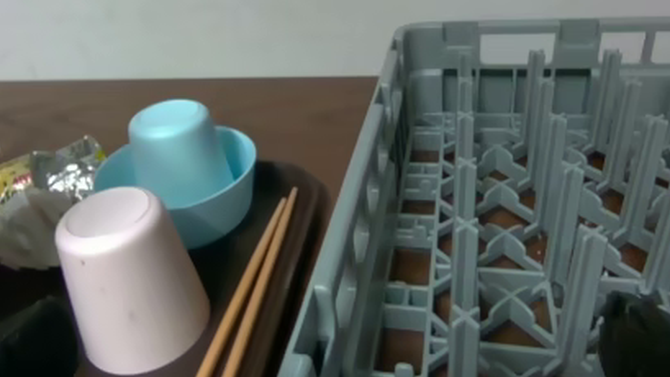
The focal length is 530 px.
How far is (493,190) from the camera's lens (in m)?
0.38

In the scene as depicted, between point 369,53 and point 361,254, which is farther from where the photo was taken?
point 369,53

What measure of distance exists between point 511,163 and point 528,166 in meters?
0.01

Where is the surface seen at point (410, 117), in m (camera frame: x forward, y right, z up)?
(0.447, 0.063, 0.061)

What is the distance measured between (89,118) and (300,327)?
0.49 metres

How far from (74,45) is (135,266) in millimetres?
506

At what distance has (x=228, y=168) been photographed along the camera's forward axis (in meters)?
0.39

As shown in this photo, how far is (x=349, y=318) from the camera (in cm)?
23.2

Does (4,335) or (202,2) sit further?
(202,2)

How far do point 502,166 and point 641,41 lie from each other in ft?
0.59

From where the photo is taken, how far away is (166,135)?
1.130 ft

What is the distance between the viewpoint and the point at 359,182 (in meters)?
0.26

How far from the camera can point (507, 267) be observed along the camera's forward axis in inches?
12.89

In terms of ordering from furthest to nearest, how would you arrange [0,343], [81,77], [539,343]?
[81,77] > [539,343] > [0,343]

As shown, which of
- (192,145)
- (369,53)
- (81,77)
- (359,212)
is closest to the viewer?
(359,212)

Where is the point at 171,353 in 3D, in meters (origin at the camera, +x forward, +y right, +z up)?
(0.295, -0.090, -0.089)

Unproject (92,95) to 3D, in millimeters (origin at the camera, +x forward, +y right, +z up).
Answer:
(633, -295, 113)

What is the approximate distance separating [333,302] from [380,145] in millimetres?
133

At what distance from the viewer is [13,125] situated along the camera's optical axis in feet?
1.92

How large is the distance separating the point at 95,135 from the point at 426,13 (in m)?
0.37

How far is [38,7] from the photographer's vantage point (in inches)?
25.03

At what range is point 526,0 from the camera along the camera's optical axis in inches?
21.16
